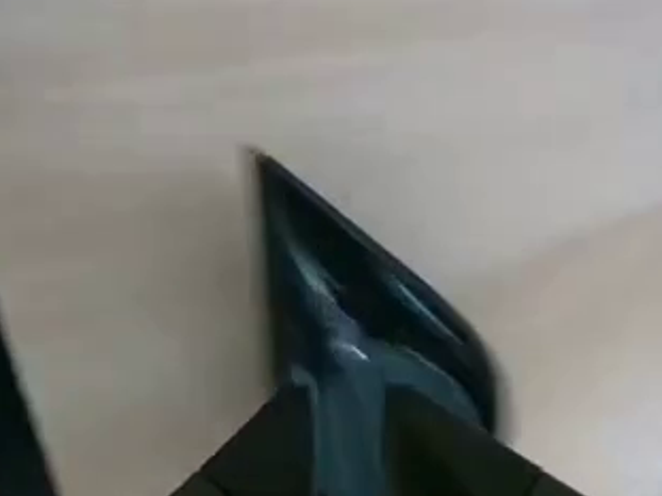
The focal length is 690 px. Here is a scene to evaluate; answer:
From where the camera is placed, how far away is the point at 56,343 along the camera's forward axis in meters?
0.129

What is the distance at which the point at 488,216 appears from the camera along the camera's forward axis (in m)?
0.172

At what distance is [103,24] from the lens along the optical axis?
0.404ft

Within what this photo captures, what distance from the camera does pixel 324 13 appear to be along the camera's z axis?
0.469 ft

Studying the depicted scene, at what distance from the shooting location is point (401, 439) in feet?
0.299

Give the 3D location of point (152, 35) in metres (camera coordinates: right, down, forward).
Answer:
(-0.033, -0.039, 0.128)

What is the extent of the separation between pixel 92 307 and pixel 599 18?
0.138 m

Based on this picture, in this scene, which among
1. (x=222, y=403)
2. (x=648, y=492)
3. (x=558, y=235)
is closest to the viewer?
(x=222, y=403)

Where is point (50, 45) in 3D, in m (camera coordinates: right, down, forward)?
(-0.049, -0.035, 0.120)

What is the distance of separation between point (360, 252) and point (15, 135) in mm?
64

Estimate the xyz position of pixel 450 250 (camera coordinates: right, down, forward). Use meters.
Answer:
(0.028, 0.001, 0.169)

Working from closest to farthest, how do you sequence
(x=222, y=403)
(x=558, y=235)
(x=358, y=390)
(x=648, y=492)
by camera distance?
(x=358, y=390)
(x=222, y=403)
(x=558, y=235)
(x=648, y=492)

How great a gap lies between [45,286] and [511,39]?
0.117 m

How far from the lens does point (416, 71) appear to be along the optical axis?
0.510ft

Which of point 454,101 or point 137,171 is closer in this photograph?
point 137,171

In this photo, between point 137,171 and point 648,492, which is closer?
point 137,171

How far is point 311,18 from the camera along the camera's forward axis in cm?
14.2

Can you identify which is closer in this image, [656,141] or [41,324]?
[41,324]

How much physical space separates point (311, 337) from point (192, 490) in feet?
0.178

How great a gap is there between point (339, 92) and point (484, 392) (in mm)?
68

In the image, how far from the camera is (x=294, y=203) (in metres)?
0.126

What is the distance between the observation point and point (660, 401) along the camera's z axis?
21.7 cm
